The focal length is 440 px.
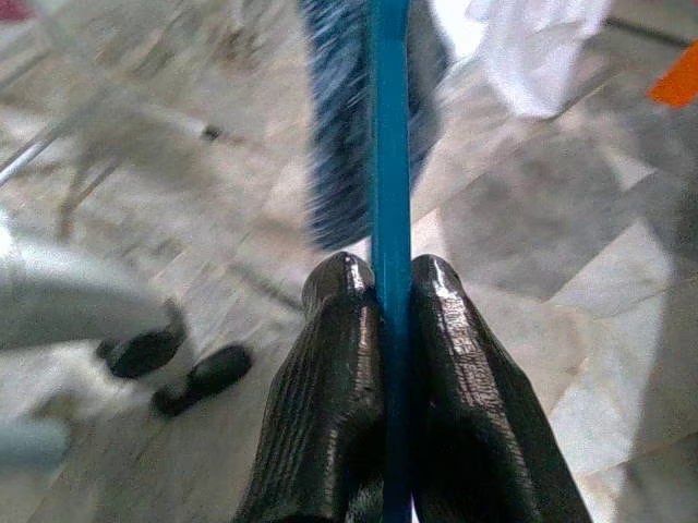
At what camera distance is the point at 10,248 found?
324 mm

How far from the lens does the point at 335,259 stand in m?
0.09

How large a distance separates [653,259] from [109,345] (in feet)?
3.25

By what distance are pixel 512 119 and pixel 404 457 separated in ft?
3.75

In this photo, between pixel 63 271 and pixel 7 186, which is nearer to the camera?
pixel 63 271

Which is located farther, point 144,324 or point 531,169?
point 531,169

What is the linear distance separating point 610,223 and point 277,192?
2.381 feet

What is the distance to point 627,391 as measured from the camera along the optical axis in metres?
0.80

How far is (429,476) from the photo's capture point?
0.07 meters

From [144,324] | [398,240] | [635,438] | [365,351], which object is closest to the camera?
[365,351]

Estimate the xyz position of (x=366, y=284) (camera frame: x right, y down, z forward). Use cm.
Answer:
(0.3, 0.5, 7.9)

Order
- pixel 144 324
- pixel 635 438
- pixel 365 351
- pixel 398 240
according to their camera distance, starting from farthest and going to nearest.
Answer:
pixel 635 438
pixel 144 324
pixel 398 240
pixel 365 351

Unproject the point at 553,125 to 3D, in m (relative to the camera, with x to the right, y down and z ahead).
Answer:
(0.492, -0.318, 1.072)

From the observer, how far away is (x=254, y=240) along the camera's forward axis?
37.09 inches

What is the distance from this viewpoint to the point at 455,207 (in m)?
0.96

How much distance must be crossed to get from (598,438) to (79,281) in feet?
2.68

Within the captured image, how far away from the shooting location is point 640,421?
0.77 meters

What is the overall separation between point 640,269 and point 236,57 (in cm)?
111.7

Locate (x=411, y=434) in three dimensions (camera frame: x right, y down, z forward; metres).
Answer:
(0.010, 0.029, 0.073)

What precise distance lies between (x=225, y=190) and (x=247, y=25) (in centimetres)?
57.7

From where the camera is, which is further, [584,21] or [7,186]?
[7,186]

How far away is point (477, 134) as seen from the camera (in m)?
1.06

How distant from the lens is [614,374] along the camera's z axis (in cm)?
80.9
